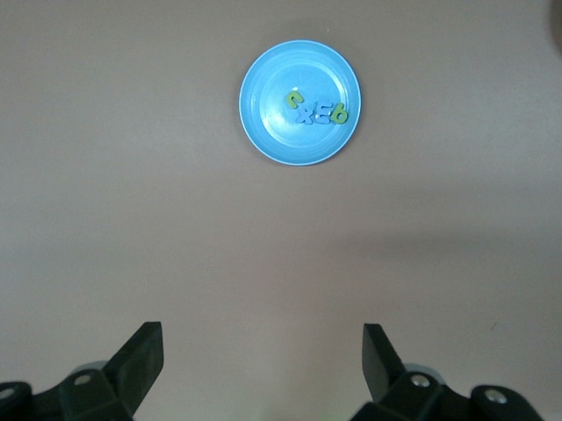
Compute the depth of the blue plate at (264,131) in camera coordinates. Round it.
0.58 m
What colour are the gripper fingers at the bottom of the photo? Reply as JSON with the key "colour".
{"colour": "black"}
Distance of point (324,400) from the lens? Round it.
0.67 m
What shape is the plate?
Round, like a disc
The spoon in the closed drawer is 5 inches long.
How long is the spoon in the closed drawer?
The spoon is 5 inches long.
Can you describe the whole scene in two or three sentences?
A blue plate holding a few small letter-like pieces in blue and green sits on a pale, mostly empty surface. Two gripper fingers reach in from the bottom corners of the view.
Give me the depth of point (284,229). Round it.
0.62 m
